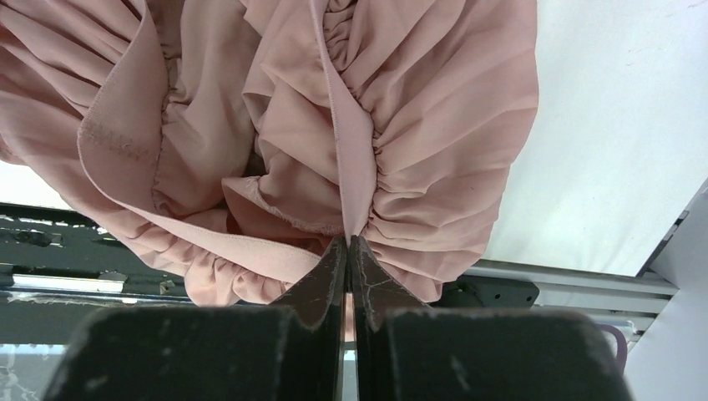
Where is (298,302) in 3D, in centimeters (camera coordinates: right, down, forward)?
(-1.2, 2.3, 8.1)

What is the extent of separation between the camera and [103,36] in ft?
0.552

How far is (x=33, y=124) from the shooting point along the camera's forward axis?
0.580ft

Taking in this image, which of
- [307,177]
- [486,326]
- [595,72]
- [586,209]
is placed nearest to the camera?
[486,326]

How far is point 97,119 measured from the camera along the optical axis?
0.536 feet

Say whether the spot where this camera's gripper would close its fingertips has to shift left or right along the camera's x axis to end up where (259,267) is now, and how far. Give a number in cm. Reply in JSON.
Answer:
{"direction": "left", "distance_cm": 4.4}

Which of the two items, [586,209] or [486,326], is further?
[586,209]

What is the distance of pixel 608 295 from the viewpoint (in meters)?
0.407

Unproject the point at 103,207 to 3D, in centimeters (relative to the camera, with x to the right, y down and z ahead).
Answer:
(-13.0, 0.3, 18.7)

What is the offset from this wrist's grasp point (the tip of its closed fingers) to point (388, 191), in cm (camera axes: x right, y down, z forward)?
(2.0, -2.2, 2.8)

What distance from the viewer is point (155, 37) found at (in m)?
0.176

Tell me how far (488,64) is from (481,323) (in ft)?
0.535

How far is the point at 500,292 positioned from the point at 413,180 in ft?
0.794

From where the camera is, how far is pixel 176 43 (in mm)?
185

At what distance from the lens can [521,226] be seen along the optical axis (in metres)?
0.335

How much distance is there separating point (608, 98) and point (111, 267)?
1.353ft

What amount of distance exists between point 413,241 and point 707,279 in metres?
0.441

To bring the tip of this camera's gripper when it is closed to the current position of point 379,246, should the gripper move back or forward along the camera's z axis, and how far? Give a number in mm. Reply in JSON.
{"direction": "forward", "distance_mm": 38}

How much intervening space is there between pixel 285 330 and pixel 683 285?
570 mm

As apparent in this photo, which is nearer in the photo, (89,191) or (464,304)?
(89,191)

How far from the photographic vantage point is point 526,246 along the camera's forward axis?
1.141 ft

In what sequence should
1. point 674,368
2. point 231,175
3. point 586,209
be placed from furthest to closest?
point 674,368 → point 586,209 → point 231,175

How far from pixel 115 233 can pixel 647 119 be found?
407 millimetres

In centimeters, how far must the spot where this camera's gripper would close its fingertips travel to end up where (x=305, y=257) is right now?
2.4

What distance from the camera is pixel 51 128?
0.591ft

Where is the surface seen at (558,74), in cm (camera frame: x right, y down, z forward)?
(15.7, -9.7, 27.2)

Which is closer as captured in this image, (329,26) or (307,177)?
(329,26)
